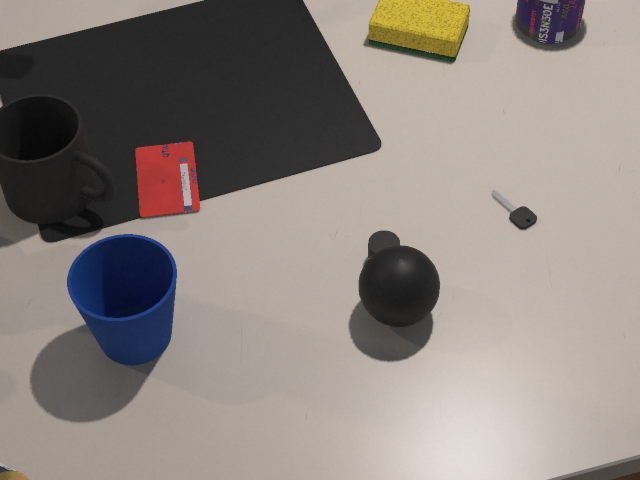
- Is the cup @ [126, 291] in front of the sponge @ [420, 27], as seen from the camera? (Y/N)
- Y.
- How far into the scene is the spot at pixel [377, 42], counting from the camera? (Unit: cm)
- 122.1 centimeters.
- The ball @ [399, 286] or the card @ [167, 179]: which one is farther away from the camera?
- The card.
